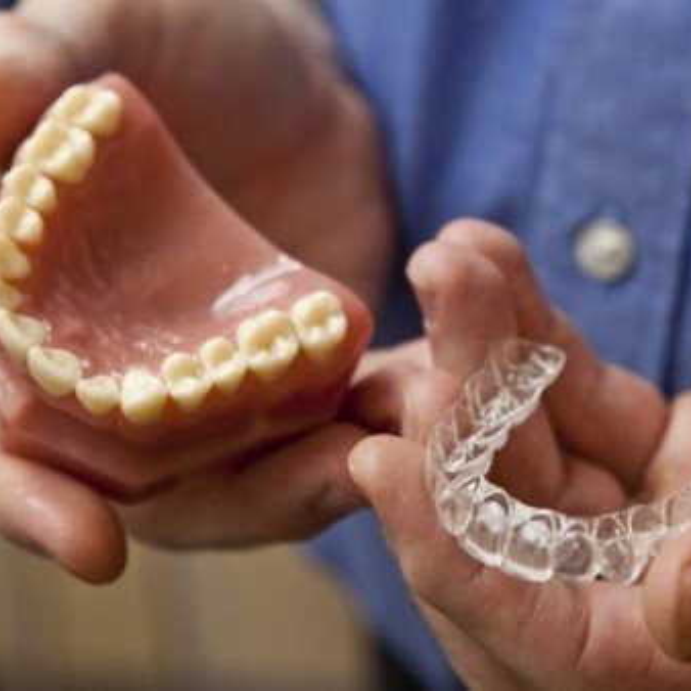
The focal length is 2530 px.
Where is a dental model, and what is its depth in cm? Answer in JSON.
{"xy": [140, 309], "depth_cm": 40.0}
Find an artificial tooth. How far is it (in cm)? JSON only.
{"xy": [60, 152], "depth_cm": 39.4}
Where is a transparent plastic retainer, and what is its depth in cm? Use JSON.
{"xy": [546, 528], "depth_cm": 35.8}
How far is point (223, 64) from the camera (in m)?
0.452
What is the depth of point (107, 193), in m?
0.401
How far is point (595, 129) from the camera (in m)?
0.434
